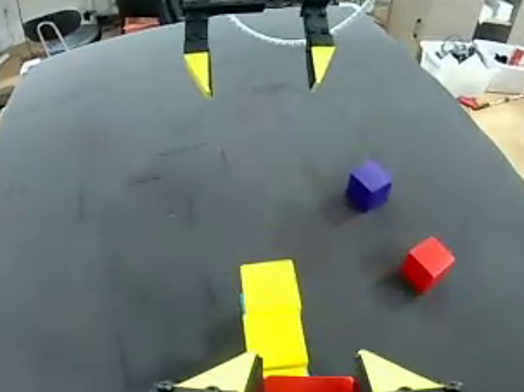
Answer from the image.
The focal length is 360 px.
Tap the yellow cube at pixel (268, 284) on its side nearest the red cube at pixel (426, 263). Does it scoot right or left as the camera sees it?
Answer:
left
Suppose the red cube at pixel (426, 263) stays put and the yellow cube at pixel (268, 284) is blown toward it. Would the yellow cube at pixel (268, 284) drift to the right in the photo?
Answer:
yes
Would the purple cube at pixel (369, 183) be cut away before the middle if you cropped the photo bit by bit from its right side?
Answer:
yes
